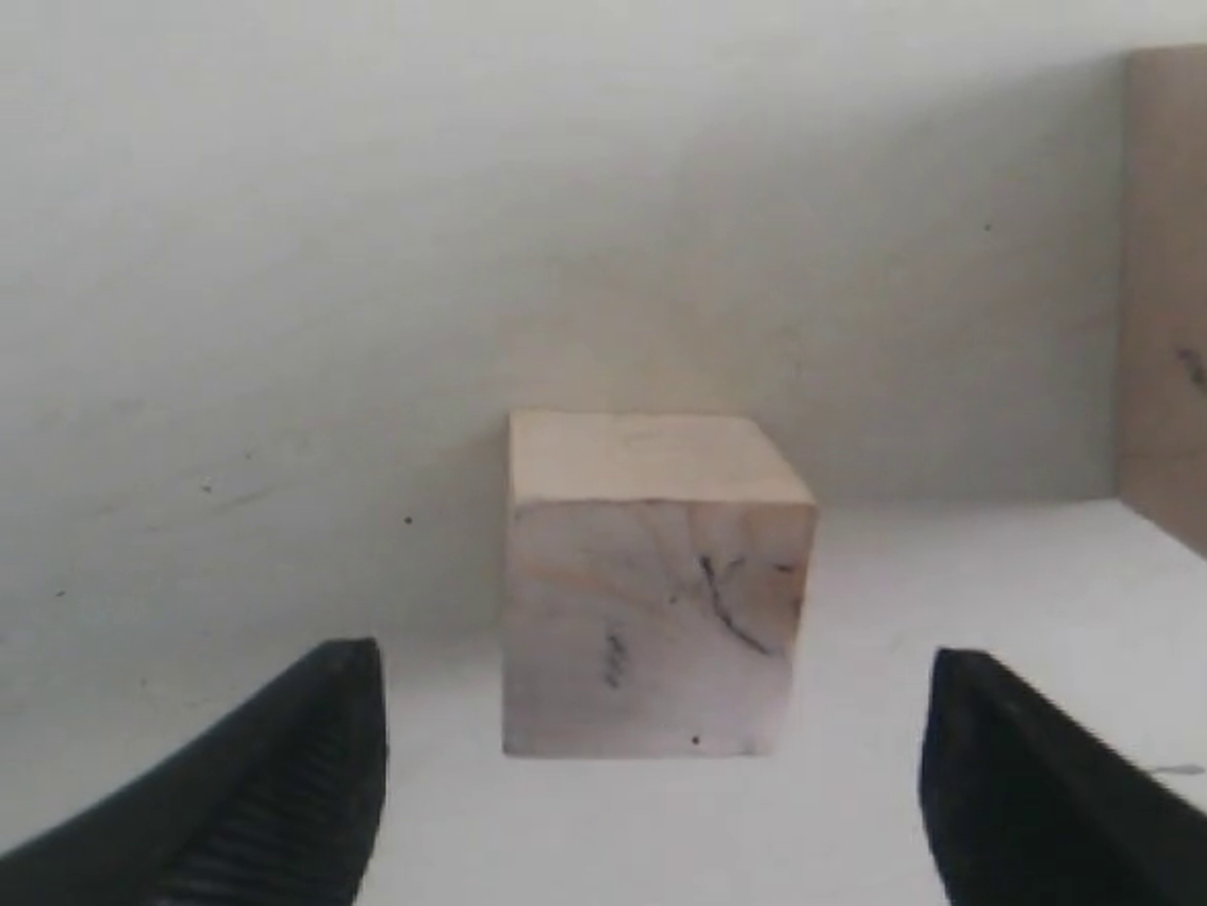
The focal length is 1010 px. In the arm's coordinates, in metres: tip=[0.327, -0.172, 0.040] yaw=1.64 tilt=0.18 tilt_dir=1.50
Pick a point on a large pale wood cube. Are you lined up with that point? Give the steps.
Large pale wood cube: at (657, 547)
Spot straight below the gripper: (644, 637)
Gap right in the picture: about 0.002 m
Gap up in the picture: about 0.013 m
Picture right, in the arm's axes = (cos(yaw), sin(yaw)) = (cos(1.64), sin(1.64)) = (-0.069, 0.998)
Picture up, in the arm's axes = (-sin(yaw), cos(yaw)) = (-0.998, -0.069)
Move = gap right * picture right + gap up * picture up = 0.002 * (-0.069, 0.998) + 0.013 * (-0.998, -0.069) = (-0.013, 0.001) m
New position = tip + move = (0.327, -0.172) + (-0.013, 0.001) = (0.314, -0.171) m
Length of the move = sqrt((-0.013)^2 + 0.001^2) = 0.013 m
Lined up (within 0.02 m)? 0.013 < 0.02, so yes
